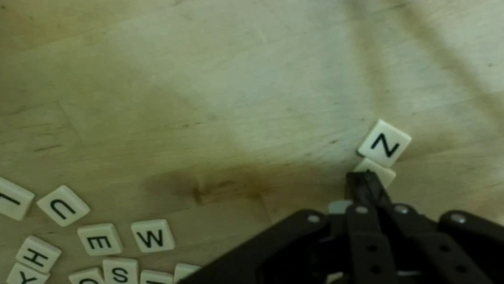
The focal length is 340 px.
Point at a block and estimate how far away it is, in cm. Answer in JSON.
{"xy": [61, 204], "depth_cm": 17.6}
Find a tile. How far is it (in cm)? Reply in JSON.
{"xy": [38, 254], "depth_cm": 19.2}
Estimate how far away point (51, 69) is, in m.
0.15
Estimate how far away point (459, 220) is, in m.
0.12
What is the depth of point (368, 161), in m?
0.17
